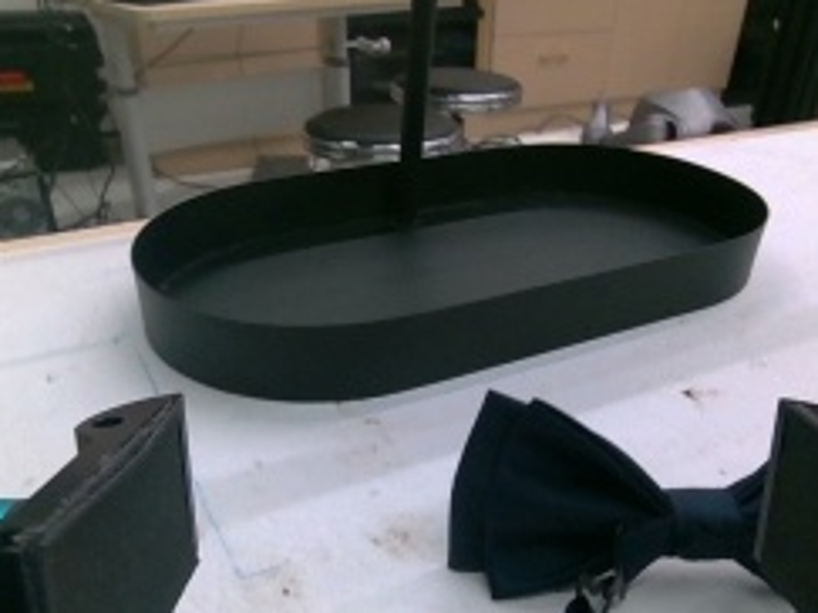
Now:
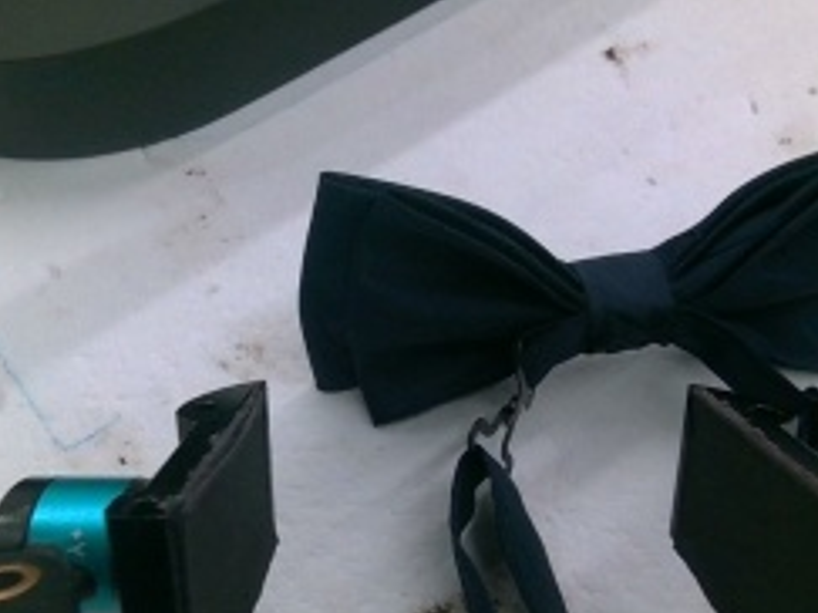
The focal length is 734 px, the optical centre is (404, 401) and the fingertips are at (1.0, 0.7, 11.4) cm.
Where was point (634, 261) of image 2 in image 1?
[710, 492]
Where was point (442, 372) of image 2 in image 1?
[553, 561]
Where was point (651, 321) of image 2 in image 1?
[723, 531]
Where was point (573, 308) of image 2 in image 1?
[663, 511]
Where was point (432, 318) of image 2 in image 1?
[553, 507]
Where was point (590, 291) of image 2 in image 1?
[676, 502]
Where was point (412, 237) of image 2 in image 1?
[548, 439]
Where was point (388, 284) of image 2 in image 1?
[523, 476]
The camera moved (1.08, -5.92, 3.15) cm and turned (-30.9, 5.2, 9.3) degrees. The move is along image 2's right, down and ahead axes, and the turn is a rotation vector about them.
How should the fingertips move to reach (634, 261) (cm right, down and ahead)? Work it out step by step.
Same point in image 1: (710, 492)
Lens distortion: small
With the camera's turn undone = (710, 492) rotated by (30.9, -5.2, -9.3) degrees = (637, 31)
Disparity in y = 31 - 261 = -230 px
Pixels from centre = 31 - 401 = -370 px
Depth = (focal length * move down - pixels from centre * move ahead) / disparity = (734 * (-5.92) - (-370) * 3.15) / (-230) = (-4345.28 - (-1165.5)) / (-230) = -3179.78 / (-230) = 13.8 cm
Right of the camera = (x - centre x) * depth / focal length = (634 - 404) * 13.8 / 734 = 4.3 cm
Down from the camera = (y - centre y) * depth / focal length = (261 - 401) * 13.8 / 734 = -2.6 cm
From the fingertips = (right, down, depth) - fingertips = (4.3, -2.6, 13.8) - (1.0, 0.7, 11.4) = (3.3, -3.3, 2.4) cm
If I closed now, would that point be between the fingertips? no
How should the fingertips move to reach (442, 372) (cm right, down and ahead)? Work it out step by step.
Same point in image 1: (553, 561)
Lens distortion: small
With the camera's turn undone = (553, 561) rotated by (30.9, -5.2, -9.3) degrees = (479, 134)
Disparity in y = 134 - 372 = -238 px
Pixels from centre = 134 - 401 = -267 px
Depth = (focal length * move down - pixels from centre * move ahead) / disparity = (734 * (-5.92) - (-267) * 3.15) / (-238) = (-4345.28 - (-841.05)) / (-238) = -3504.23 / (-238) = 14.7 cm
Right of the camera = (x - centre x) * depth / focal length = (442 - 404) * 14.7 / 734 = 0.8 cm
Down from the camera = (y - centre y) * depth / focal length = (372 - 401) * 14.7 / 734 = -0.6 cm
From the fingertips = (right, down, depth) - fingertips = (0.8, -0.6, 14.7) - (1.0, 0.7, 11.4) = (-0.2, -1.3, 3.3) cm
If I closed now, would that point be between the fingertips? no
